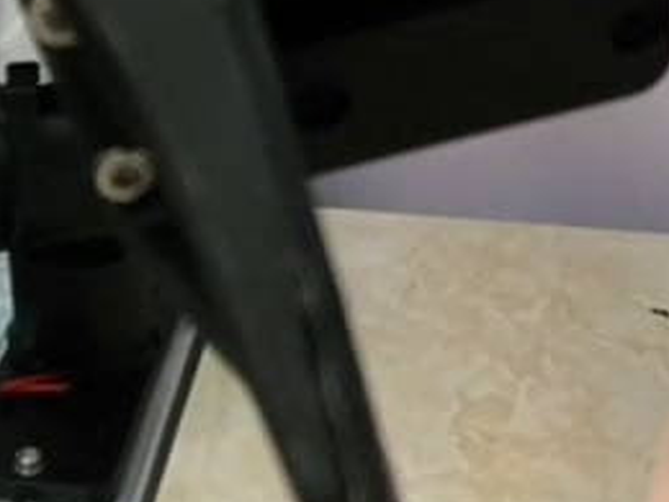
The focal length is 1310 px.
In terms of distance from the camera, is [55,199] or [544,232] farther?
[544,232]

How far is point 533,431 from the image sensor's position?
569 millimetres

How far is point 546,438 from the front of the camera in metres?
0.565

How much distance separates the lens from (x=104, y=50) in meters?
0.099

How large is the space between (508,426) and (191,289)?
1.517 ft

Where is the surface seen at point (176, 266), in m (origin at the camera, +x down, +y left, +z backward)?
(0.002, 0.016, -0.130)

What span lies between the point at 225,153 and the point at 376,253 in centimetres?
61.4

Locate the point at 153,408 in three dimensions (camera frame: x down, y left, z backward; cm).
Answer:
(6.8, 7.9, -57.2)

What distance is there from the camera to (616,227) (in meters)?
0.795

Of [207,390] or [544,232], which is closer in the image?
[207,390]

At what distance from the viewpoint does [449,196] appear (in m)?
0.794

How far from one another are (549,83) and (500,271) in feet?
1.777

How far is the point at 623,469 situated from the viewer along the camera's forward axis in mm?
546

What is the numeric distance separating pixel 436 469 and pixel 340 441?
0.470m

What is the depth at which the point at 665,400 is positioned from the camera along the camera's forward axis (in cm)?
59.1

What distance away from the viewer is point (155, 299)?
23.09 inches

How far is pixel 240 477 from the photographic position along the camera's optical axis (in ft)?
1.760

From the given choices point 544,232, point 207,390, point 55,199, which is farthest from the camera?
point 544,232

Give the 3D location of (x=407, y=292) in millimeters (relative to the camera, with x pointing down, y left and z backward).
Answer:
(21, -38, -672)

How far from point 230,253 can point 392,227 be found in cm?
64.4

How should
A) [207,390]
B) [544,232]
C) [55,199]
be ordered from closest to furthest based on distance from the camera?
1. [55,199]
2. [207,390]
3. [544,232]

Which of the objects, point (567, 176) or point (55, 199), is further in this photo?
point (567, 176)

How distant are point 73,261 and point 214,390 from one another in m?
0.089
